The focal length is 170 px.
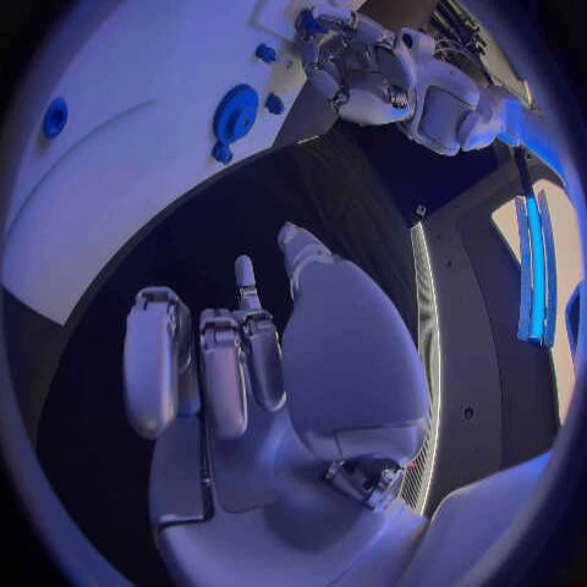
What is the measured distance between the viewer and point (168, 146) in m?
0.100

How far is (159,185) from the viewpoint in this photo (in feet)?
0.404

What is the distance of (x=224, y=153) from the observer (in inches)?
6.46

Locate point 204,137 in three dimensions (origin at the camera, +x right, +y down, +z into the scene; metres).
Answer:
(-0.091, -0.134, 0.133)

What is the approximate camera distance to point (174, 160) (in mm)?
120

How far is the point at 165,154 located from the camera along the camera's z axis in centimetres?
10.5

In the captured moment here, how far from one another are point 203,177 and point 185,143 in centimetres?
7.2

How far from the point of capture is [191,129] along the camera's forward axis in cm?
10.9

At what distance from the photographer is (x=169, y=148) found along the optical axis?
0.103 meters

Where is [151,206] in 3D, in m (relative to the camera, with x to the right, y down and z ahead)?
(-0.148, -0.075, 0.130)

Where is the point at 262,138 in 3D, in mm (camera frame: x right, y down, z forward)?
(-47, -219, 240)

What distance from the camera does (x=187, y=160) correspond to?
137 mm

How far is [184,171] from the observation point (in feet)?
0.472
